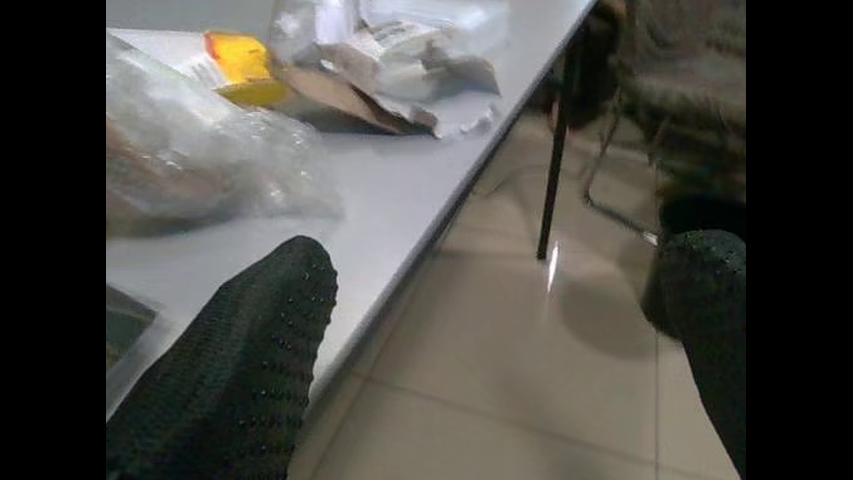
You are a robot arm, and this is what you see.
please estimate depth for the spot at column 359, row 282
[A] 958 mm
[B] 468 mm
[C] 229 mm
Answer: C
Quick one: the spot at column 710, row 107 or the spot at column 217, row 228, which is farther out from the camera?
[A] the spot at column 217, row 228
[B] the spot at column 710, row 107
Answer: B
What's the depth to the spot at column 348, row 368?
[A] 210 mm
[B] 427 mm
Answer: A
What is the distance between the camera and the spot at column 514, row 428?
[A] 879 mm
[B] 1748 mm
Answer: A
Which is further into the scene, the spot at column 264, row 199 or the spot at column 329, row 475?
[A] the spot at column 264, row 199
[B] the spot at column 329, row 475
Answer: B
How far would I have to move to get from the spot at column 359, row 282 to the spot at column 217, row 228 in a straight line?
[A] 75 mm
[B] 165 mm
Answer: A
